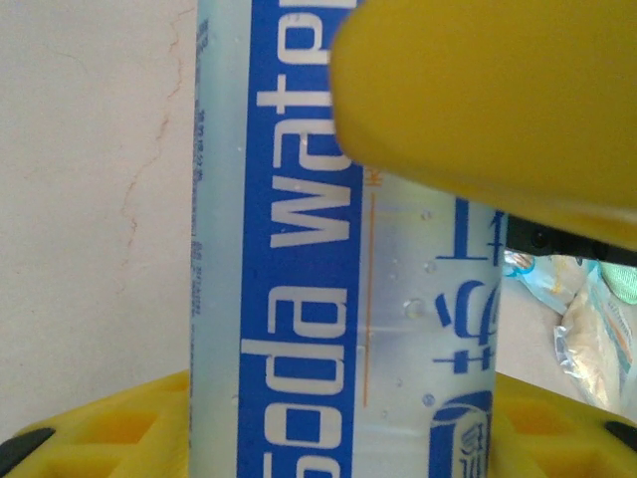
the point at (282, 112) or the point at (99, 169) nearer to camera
the point at (282, 112)

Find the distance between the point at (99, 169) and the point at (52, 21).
87 millimetres

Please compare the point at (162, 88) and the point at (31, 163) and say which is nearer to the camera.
the point at (31, 163)

